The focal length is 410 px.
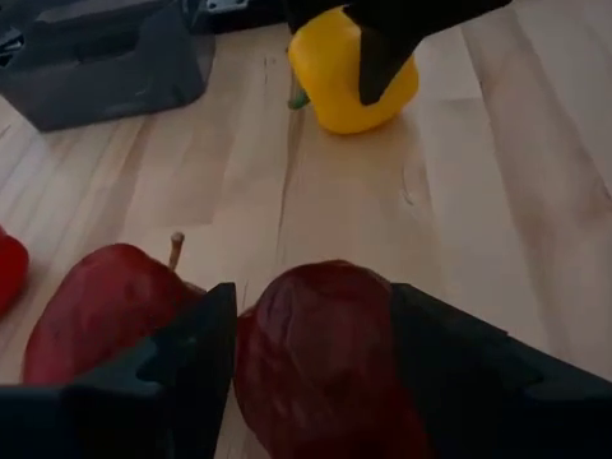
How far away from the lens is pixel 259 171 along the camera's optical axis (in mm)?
294

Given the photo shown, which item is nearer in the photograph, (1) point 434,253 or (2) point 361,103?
(1) point 434,253

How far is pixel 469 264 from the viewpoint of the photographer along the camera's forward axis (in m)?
0.220

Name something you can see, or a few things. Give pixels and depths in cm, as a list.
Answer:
- maroon fruit (324, 357): 13.1 cm

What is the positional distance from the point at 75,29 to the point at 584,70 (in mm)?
469

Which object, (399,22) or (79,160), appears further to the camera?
(79,160)

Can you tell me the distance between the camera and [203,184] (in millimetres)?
295

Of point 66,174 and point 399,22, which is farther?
point 66,174

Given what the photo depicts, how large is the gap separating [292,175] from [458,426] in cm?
22.5

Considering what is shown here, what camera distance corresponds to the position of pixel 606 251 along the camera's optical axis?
21.2 cm

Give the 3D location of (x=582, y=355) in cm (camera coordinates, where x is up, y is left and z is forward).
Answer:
(-5.4, -11.9, 18.4)

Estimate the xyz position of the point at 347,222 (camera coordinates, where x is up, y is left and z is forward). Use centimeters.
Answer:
(0.4, -2.4, 25.2)

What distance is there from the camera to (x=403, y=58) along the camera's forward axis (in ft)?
0.765

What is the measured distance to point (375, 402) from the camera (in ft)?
0.411

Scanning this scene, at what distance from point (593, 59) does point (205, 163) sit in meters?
0.289

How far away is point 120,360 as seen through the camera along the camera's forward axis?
6.3 centimetres

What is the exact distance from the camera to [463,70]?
0.324 m

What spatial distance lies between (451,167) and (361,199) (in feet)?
0.198
